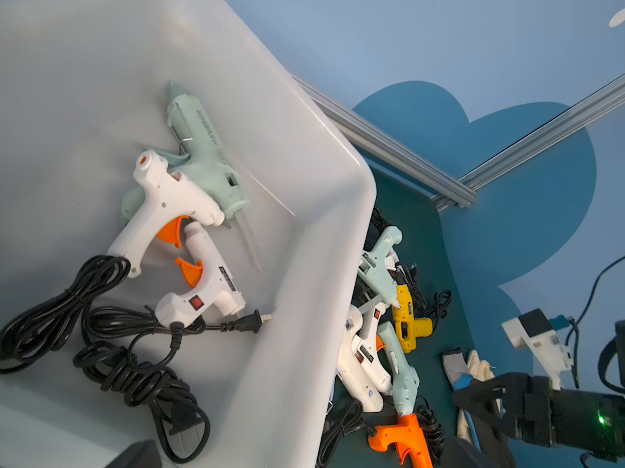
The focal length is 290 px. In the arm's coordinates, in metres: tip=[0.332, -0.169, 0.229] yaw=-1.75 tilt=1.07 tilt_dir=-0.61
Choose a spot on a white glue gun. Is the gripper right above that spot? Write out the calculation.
White glue gun: at (175, 197)
Spot straight below the gripper: (154, 434)
Offset right in the picture: about -0.033 m (measured in the arm's xy plane; from this camera angle, the point appears right of the landing spot)
Offset up in the picture: about 0.185 m
Picture right, in the arm's axes = (cos(yaw), sin(yaw)) = (cos(-1.75), sin(-1.75)) = (-0.178, -0.984)
Picture up, in the arm's axes = (-sin(yaw), cos(yaw)) = (0.984, -0.178)
Move = offset right * picture right + offset up * picture up = -0.033 * (-0.178, -0.984) + 0.185 * (0.984, -0.178) = (0.188, 0.000) m
Goal = tip + move = (0.332, -0.169) + (0.188, 0.000) = (0.520, -0.169) m
Length of the move = sqrt(0.188^2 + 0.000^2) = 0.188 m
Lined up (within 0.02 m)? 0.188 >= 0.02, so no
